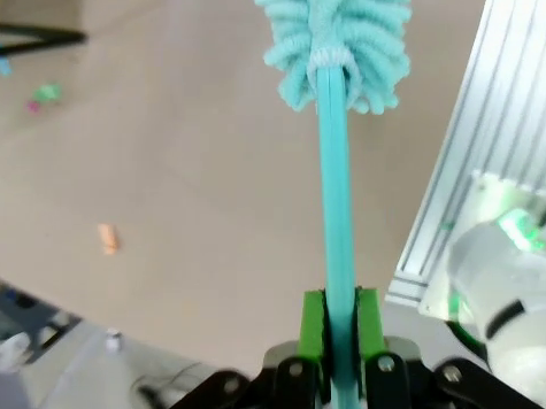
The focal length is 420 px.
Query: In this picture, how far from the camera is the spot at pixel (367,279)? Measure in cm. Roughly is fine. Answer in a sentence.
Result: The distance from the camera to the spot at pixel (367,279) is 46 cm.
Query: Guess how far the spot at pixel (105,7) is from the lens. Measure in cm. Roughly is fine. Answer in a sentence.
Result: From the look of it, the spot at pixel (105,7) is 39 cm from the camera.
Query: Compute the depth of the spot at pixel (114,231) in camera coordinates. Measure in cm. Roughly is fine. Answer in a sentence.
Result: Along the camera's viewing axis, the spot at pixel (114,231) is 50 cm out.
Query: Which is nearer to the camera, would you say: the spot at pixel (245,333) or the spot at pixel (174,53)? Answer in a sentence.
Result: Looking at the spot at pixel (245,333) and the spot at pixel (174,53), what sits nearer the lens is the spot at pixel (174,53).
